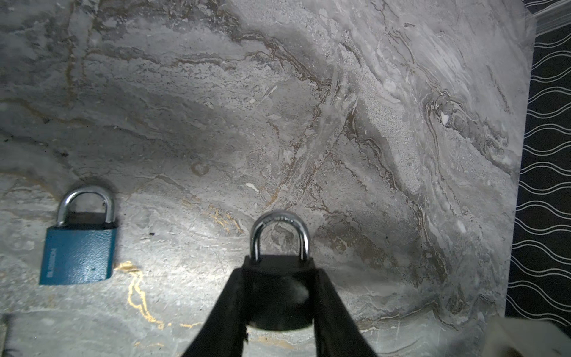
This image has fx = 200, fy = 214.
The surface at (136, 292) has a depth from the camera of 6.3 inches.
The surface at (434, 179) has a depth from the camera of 12.3 inches.
The surface at (288, 95) is at a depth of 8.3 inches.
The surface at (464, 103) and the surface at (288, 95) are 13.4 inches apart.
From the camera's viewpoint, the farther of the surface at (464, 103) and the surface at (229, 117) is the surface at (464, 103).
The image puts the surface at (269, 177) at a depth of 8.0 inches.
